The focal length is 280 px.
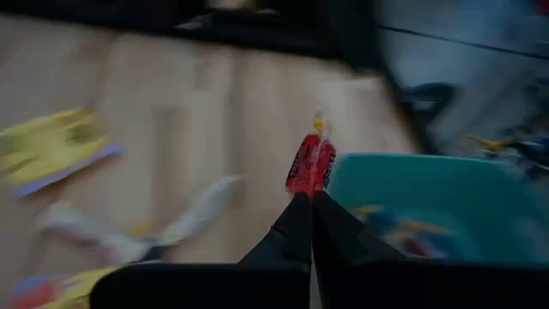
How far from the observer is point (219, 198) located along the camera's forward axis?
0.824ft

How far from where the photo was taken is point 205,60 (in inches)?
14.66

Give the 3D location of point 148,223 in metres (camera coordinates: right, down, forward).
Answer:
(-0.105, 0.055, 0.228)

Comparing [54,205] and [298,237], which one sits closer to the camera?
[298,237]

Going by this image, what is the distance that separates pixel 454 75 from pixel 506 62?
94.4 centimetres

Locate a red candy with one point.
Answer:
(310, 163)

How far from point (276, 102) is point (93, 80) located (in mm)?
209

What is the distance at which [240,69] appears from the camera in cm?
37.8

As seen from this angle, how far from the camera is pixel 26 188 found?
211 millimetres

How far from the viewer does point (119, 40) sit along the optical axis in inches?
13.96

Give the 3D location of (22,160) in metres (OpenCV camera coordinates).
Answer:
(-0.204, 0.003, 0.222)

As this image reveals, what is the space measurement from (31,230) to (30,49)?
225 millimetres

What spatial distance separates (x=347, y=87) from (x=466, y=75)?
259.7 cm

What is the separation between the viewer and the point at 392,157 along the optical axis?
9.13 inches

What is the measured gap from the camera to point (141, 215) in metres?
0.23

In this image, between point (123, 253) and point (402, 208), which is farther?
point (402, 208)

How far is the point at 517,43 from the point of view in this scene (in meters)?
3.15

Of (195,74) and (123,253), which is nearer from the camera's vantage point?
(123,253)
